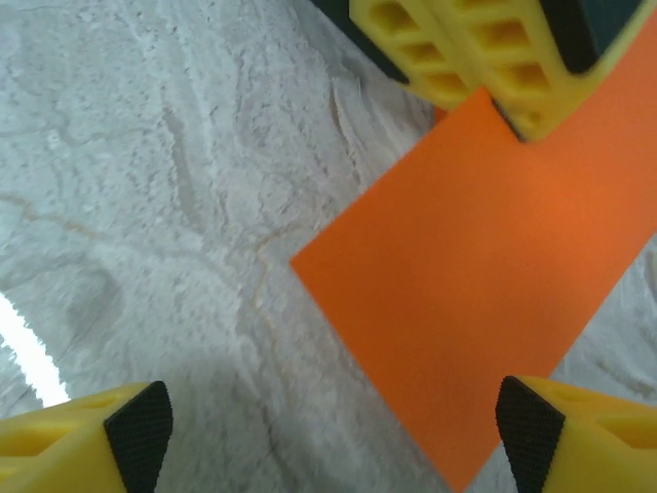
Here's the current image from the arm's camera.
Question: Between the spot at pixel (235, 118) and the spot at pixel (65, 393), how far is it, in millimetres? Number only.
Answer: 99

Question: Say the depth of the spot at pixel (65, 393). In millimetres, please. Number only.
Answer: 109

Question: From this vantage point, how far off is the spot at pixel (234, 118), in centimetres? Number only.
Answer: 13.9

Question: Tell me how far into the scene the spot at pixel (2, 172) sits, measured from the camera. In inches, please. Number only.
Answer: 4.8

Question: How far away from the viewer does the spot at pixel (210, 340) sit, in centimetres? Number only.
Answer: 11.8

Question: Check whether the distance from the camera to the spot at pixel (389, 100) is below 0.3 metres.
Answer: Yes

